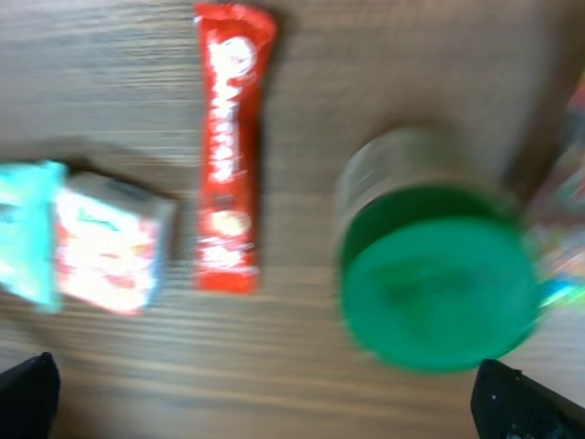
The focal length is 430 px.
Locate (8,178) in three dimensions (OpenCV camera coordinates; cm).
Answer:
(-14.9, -2.2, 21.6)

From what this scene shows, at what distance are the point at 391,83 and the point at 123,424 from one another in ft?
1.099

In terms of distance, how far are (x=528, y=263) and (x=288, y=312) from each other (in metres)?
0.157

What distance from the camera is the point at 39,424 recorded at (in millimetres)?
84

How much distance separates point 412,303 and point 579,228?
0.091 meters

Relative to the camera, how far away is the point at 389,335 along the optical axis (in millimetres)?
151

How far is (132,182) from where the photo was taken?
230mm

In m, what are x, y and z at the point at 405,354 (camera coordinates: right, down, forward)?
(0.039, 0.047, 0.153)

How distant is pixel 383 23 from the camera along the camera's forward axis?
179 millimetres

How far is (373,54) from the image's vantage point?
18.5 centimetres

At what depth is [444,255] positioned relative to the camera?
0.445 ft

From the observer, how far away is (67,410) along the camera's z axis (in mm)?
348

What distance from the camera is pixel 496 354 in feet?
0.490

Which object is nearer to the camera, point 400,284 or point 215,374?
point 400,284

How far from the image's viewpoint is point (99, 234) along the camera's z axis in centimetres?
21.4

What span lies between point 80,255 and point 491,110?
21.1 cm

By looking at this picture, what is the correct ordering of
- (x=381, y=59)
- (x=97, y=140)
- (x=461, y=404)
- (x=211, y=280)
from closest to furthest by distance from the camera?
(x=381, y=59), (x=97, y=140), (x=211, y=280), (x=461, y=404)

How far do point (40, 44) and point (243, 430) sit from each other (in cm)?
29.4

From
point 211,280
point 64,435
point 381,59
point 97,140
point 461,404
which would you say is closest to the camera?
point 381,59

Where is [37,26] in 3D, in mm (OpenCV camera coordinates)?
(-119, -90, 193)

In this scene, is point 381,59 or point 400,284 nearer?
point 400,284

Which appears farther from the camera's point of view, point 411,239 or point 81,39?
point 81,39

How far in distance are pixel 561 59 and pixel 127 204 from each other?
0.664 ft
